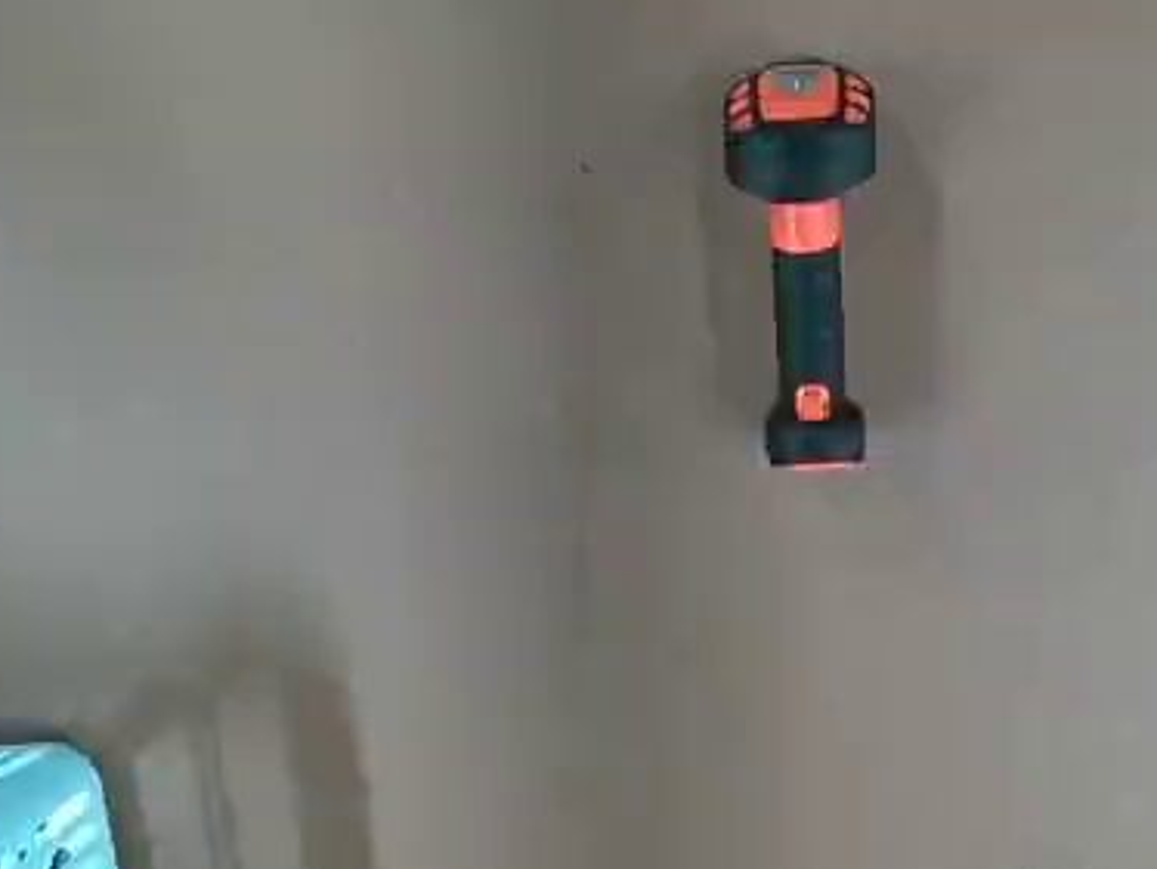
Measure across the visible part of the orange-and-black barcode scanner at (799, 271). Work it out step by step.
Physical size ~ 19.1 cm
Edges: (799, 60), (799, 465)
Size in pixels = 465 - 60 = 405 px
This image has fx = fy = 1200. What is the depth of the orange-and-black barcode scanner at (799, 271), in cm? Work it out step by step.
Distance = focal length * physical size / size in pixels = 1200 * 19.1 / 405 = 56.6 cm
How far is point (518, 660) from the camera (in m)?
0.659
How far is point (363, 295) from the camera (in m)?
0.627
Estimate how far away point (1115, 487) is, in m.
0.624
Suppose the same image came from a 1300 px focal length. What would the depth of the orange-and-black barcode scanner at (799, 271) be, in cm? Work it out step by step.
Distance = focal length * physical size / size in pixels = 1300 * 19.1 / 405 = 61.3 cm
